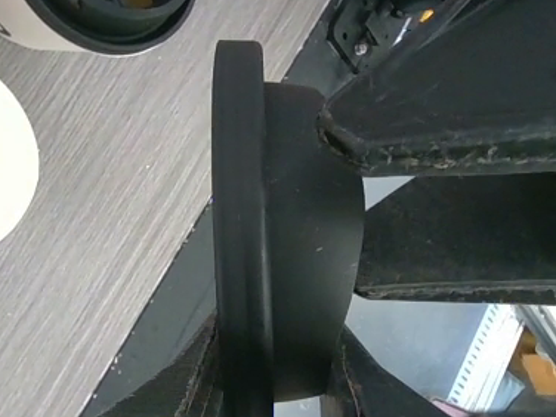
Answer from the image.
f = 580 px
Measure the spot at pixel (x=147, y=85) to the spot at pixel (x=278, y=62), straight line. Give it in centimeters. ~12.3 cm
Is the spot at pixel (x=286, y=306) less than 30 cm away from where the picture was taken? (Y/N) Y
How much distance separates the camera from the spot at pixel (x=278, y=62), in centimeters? ~48.4 cm
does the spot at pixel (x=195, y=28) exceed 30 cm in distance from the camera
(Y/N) Y
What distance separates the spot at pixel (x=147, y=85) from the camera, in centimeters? ~40.9 cm
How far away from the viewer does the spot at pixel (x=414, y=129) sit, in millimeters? ~83 mm
